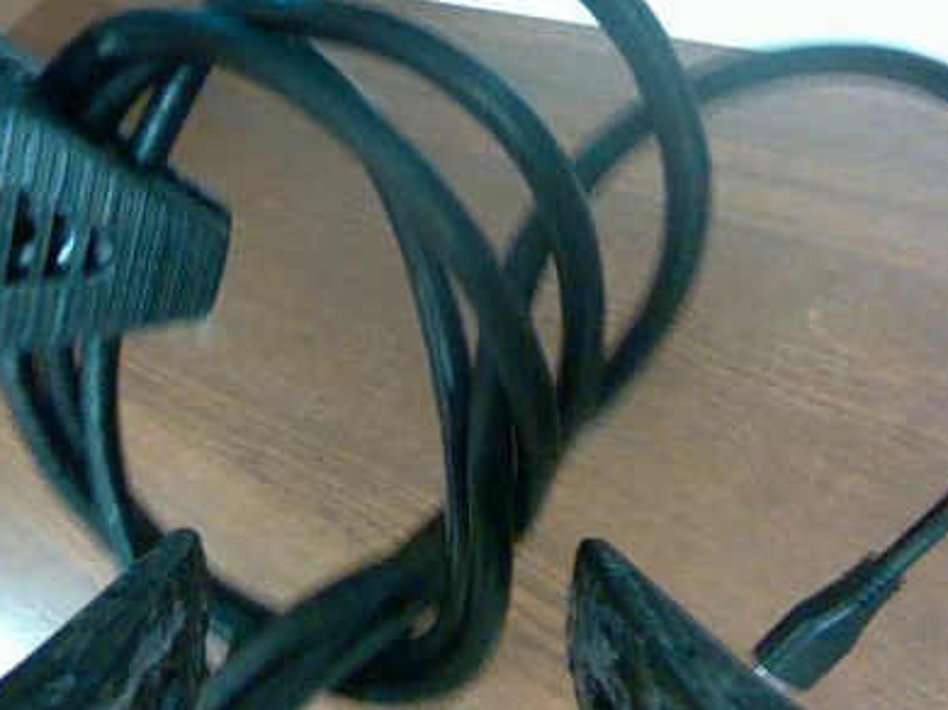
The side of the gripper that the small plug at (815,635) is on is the right.
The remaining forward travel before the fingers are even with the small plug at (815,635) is 0.178m.
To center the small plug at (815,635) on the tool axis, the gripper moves 0.182m to the right and 0.205m down.
